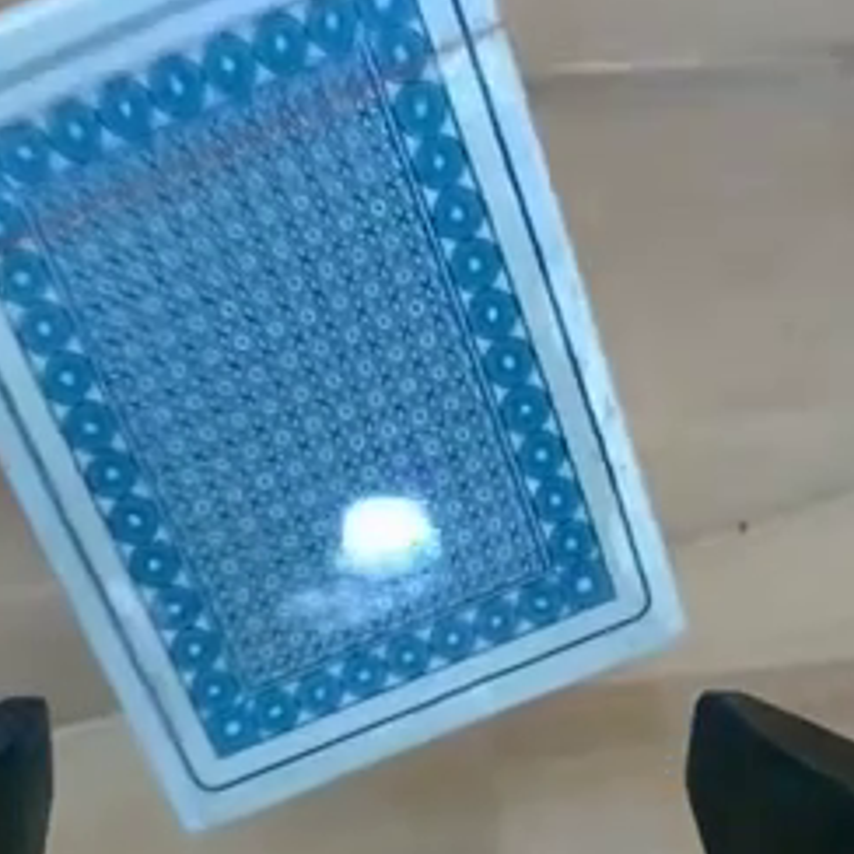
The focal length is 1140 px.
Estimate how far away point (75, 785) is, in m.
0.181
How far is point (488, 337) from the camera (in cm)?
12.1
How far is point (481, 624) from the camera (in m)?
0.131
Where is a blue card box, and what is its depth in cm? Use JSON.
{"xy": [260, 362], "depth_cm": 12.0}
